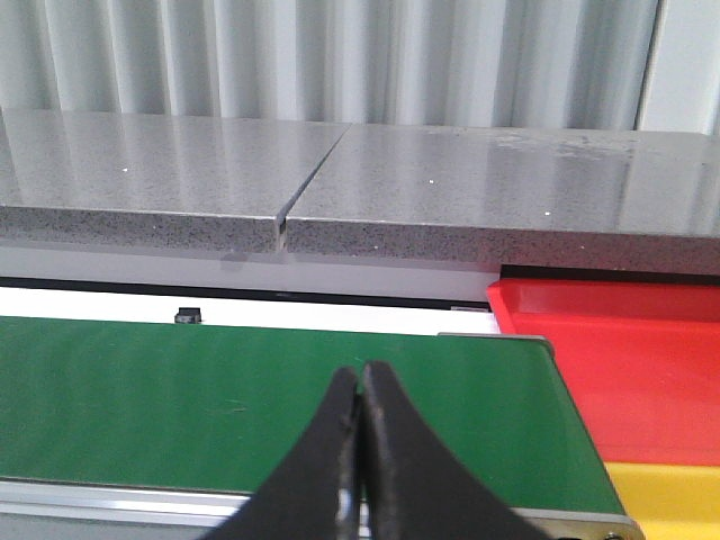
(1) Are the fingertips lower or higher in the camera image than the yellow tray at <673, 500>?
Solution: higher
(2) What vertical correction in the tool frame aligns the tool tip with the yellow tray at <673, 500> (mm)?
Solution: 175 down
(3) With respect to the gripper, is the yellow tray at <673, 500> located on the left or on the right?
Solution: right
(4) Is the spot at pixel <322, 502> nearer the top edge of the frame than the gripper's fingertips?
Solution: no
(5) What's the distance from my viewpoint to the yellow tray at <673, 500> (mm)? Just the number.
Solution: 324
